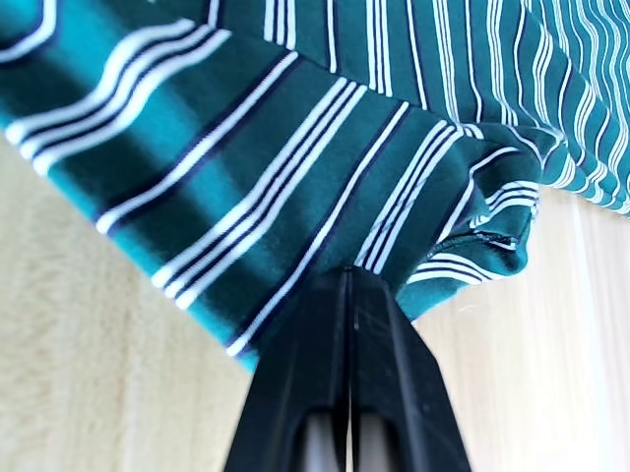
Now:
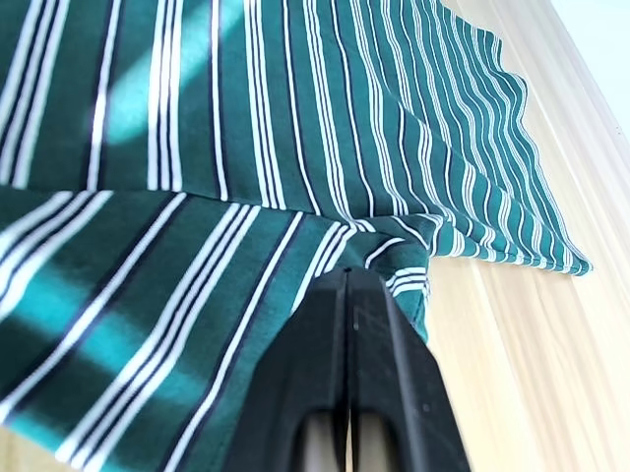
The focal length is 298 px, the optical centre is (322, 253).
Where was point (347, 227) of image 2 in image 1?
[454, 128]
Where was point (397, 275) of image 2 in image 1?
[504, 189]
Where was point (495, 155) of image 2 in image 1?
[614, 89]
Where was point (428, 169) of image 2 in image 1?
[542, 84]
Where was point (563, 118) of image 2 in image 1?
out of view
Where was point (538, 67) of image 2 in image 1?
out of view
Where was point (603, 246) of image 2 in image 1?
out of view
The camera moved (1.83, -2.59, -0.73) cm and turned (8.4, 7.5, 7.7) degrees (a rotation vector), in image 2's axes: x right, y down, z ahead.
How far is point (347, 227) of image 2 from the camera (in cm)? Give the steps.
Same point in image 1: (454, 128)
Lens distortion: small
Corrected for the turn = (454, 128) rotated by (-8.4, -7.5, -7.7) degrees = (391, 168)
Disparity in y = 168 - 227 = -59 px
Pixels from centre = 168 - 253 = -85 px
Depth = (focal length · move down - pixels from centre · move ahead) / disparity = (298 · (-2.59) - (-85) · (-0.73)) / (-59) = (-771.82 - 62.05) / (-59) = -833.87 / (-59) = 14.1 cm
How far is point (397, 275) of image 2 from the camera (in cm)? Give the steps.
Same point in image 1: (504, 189)
Lens distortion: small
Corrected for the turn = (504, 189) rotated by (-8.4, -7.5, -7.7) degrees = (444, 217)
Disparity in y = 217 - 275 = -58 px
Pixels from centre = 217 - 253 = -36 px
Depth = (focal length · move down - pixels from centre · move ahead) / disparity = (298 · (-2.59) - (-36) · (-0.73)) / (-58) = (-771.82 - 26.28) / (-58) = -798.1 / (-58) = 13.8 cm
